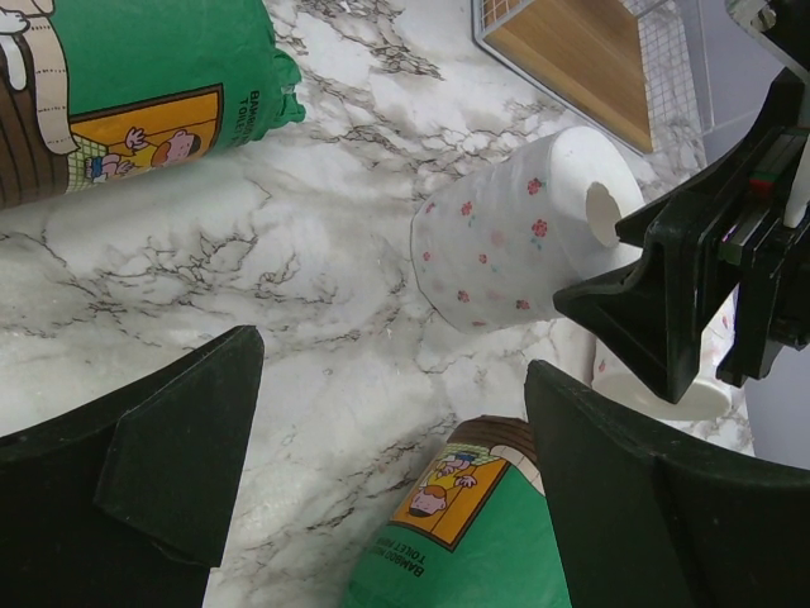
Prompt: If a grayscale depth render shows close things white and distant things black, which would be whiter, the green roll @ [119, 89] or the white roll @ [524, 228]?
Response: the green roll

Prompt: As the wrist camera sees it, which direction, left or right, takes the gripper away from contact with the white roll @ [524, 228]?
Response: left

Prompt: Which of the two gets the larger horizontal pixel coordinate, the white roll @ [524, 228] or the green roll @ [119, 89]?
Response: the white roll

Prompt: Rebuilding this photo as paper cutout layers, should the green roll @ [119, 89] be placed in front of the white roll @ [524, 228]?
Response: yes

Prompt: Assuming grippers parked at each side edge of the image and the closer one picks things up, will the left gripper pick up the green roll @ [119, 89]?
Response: yes

